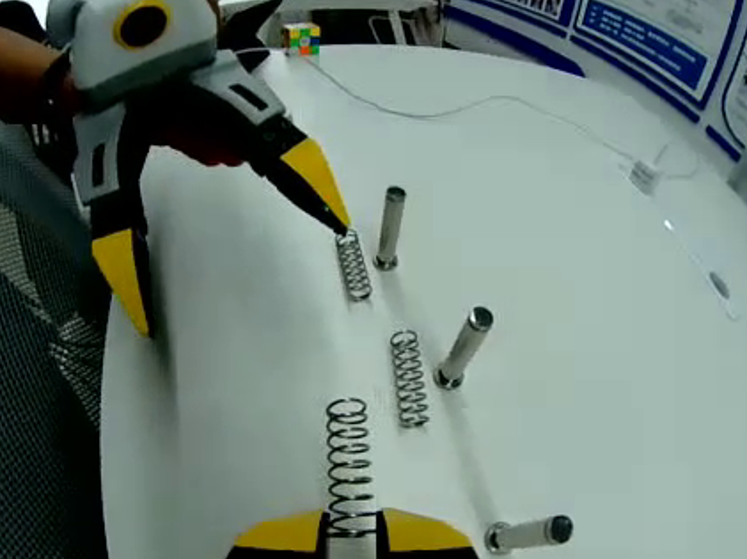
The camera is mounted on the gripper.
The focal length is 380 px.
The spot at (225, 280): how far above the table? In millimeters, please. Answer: 0 mm
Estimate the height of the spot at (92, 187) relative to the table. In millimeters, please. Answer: 103 mm
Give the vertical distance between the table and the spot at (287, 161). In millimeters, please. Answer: 93 mm
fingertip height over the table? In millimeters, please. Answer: 44 mm
